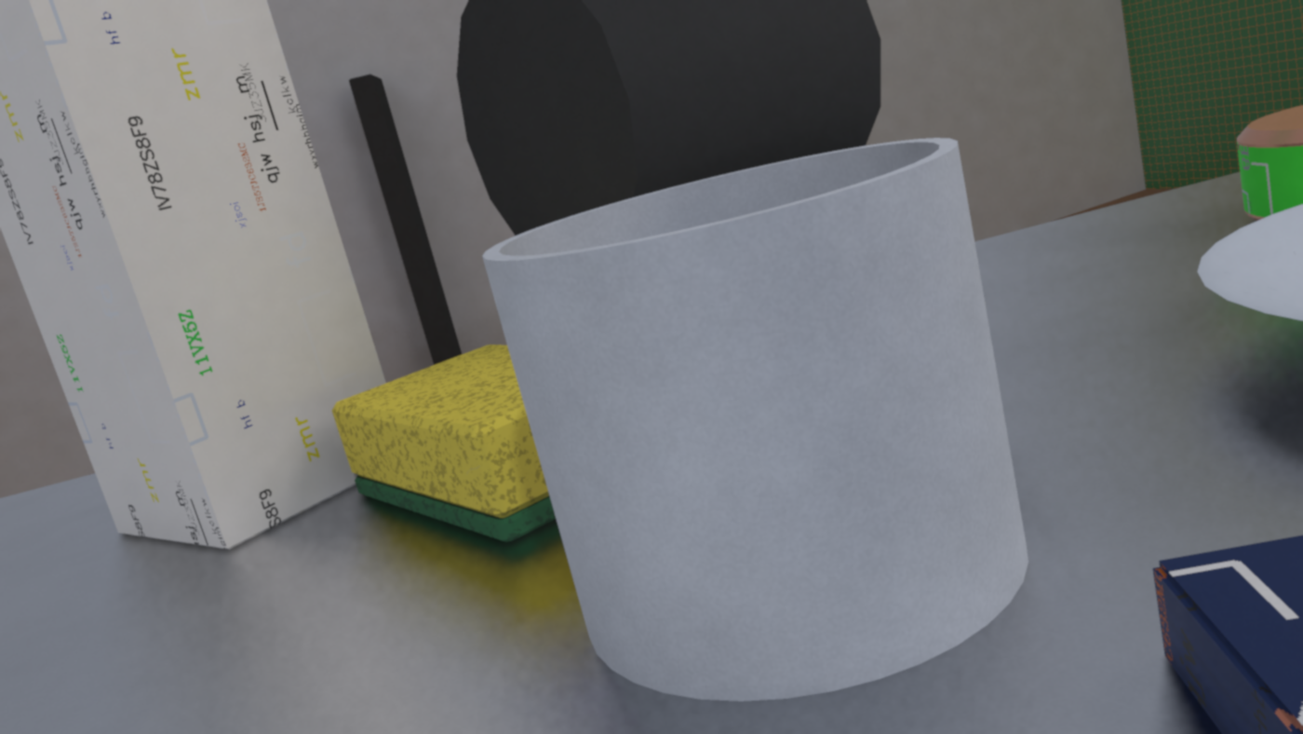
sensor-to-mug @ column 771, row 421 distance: 6.2 inches.
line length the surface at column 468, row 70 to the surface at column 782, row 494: 10.5 inches.
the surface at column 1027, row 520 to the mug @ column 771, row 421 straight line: 3.1 inches.
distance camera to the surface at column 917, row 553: 6.6 inches.
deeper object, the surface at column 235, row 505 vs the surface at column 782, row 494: The surface at column 235, row 505.
